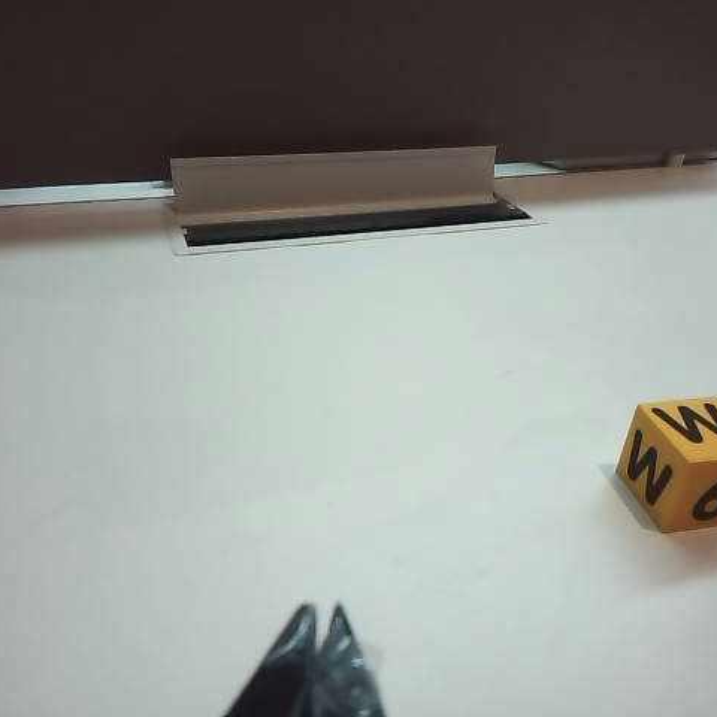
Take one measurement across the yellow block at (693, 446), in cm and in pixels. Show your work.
True size ≈ 6.8 cm
Edges: (690, 399), (700, 527)
Apparent size = √((700 - 690)² + (527 - 399)²) = 128 px
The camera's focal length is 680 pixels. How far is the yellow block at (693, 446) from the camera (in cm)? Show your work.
Depth = focal length · true size / apparent size = 680 · 6.8 / 128 = 36.1 cm
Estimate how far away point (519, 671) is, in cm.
28.8
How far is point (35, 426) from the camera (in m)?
0.404
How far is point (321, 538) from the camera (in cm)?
34.3
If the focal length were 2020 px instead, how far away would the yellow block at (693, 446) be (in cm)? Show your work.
Depth = focal length · true size / apparent size = 2020 · 6.8 / 128 = 107.3 cm
